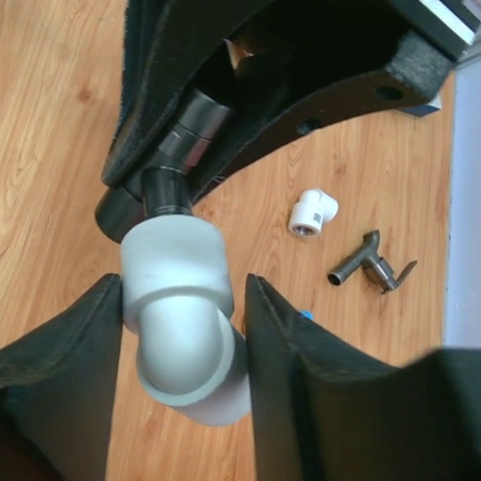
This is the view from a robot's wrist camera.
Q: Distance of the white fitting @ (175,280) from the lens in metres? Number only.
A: 0.127
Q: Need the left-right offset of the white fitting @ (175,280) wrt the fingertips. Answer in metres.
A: right: 0.004
